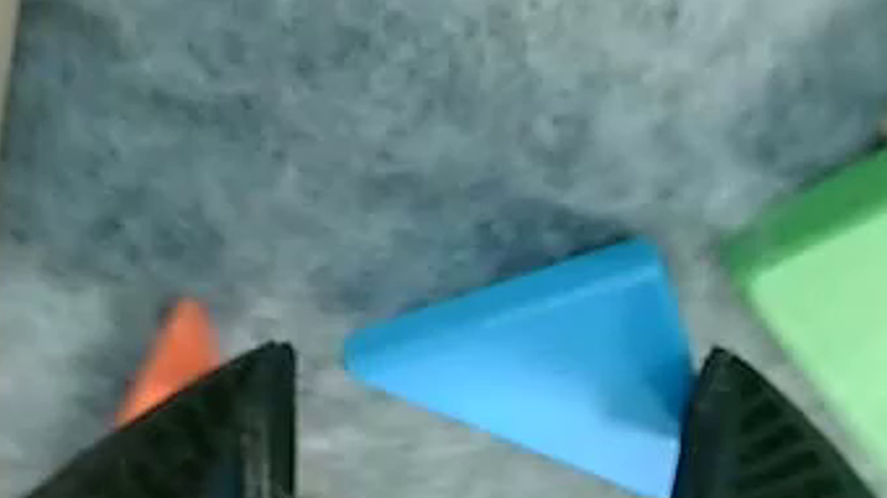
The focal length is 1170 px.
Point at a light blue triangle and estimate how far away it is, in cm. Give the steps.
Position in the image: (554, 358)
Endpoints: (500, 437), (572, 258)
Apparent size = √((572 - 500)² + (437 - 258)²) = 193 px
Actual size ≈ 2.0 cm
Distance = focal length × actual size / apparent size = 1170 × 2.0 / 193 = 12.1 cm
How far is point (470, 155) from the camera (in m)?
0.124
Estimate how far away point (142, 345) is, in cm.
13.2
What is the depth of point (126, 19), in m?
0.121
